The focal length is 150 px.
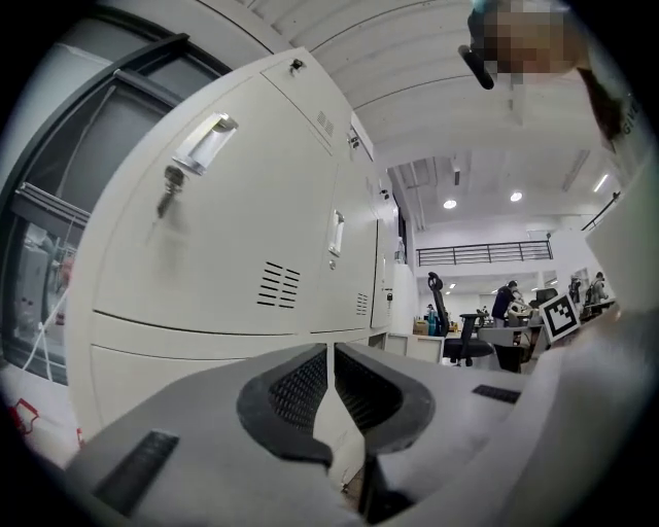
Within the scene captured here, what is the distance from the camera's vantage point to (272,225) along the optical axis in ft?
0.717

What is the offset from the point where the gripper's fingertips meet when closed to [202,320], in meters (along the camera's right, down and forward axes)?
(-0.146, 0.008, 0.024)

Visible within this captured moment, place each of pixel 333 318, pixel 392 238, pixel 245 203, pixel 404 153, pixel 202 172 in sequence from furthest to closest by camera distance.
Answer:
1. pixel 404 153
2. pixel 392 238
3. pixel 333 318
4. pixel 245 203
5. pixel 202 172

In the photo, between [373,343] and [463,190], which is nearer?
[373,343]

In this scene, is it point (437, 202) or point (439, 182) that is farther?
point (437, 202)

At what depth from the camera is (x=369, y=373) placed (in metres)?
0.070

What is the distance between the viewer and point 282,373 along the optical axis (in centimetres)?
6.5

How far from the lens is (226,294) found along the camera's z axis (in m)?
0.159

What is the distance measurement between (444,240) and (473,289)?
2551 mm

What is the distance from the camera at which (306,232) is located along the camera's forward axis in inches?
10.89

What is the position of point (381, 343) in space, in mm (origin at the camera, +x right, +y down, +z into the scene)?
(246, 385, 680)

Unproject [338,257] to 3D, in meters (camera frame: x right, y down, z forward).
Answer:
(0.019, -0.013, 0.357)

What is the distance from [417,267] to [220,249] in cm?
753.3

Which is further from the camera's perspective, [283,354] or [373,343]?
[373,343]

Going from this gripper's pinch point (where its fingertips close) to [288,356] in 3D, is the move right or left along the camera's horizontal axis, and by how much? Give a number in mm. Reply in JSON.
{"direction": "left", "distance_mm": 33}

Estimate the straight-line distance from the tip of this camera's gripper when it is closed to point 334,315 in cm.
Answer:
23.0

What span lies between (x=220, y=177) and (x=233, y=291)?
0.467 feet

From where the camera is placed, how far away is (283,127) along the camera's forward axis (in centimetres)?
23.3

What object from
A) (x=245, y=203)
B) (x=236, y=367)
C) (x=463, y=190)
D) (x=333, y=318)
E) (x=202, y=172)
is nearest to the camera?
(x=236, y=367)

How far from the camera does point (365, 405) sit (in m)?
0.068

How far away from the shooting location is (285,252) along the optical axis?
0.237 metres

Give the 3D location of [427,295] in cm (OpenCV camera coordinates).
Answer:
(456.9, 153.0, 651.8)

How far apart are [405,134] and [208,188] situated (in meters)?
2.146

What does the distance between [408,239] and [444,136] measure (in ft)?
17.311

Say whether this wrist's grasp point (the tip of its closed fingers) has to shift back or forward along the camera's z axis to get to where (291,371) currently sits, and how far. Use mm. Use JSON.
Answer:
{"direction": "back", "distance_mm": 42}

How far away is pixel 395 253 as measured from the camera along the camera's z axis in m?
0.978

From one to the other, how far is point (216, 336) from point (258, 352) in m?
0.064
